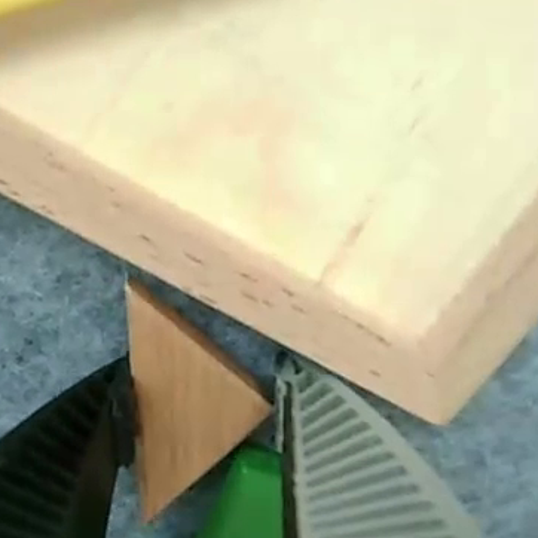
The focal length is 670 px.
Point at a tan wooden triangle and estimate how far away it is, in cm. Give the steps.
Position in the image: (198, 402)
Endpoints: (136, 400), (259, 393)
Apparent size = sqrt((259 - 136)^2 + (400 - 393)^2) = 123 px
Physical size: about 2.2 cm
Depth = focal length * physical size / apparent size = 670 * 2.2 / 123 = 12.0 cm
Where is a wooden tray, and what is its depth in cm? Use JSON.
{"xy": [366, 134], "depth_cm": 10.5}
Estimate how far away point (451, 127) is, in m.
0.104
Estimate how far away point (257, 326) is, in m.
0.112
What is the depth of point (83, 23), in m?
0.102
